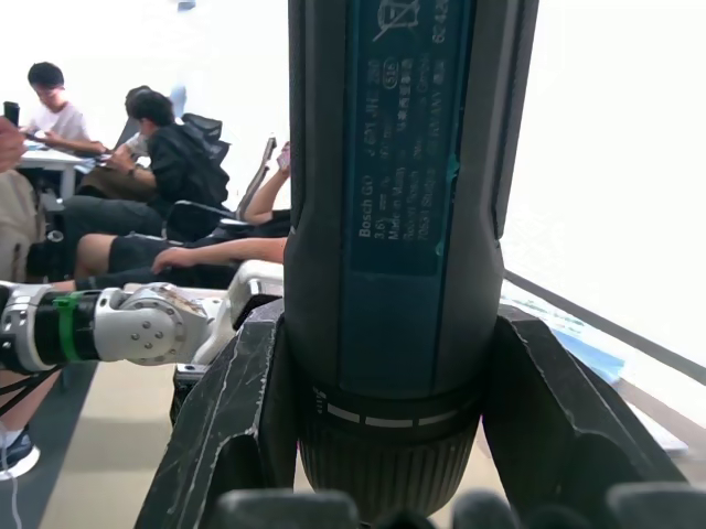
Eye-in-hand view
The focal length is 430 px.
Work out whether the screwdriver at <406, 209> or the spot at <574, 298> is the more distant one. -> The spot at <574, 298>.
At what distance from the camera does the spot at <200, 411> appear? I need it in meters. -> 0.06 m.
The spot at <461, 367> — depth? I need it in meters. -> 0.07 m.
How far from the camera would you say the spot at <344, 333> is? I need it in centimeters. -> 7 cm.
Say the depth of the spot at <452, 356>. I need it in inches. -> 3 in.
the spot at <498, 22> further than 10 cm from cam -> No.
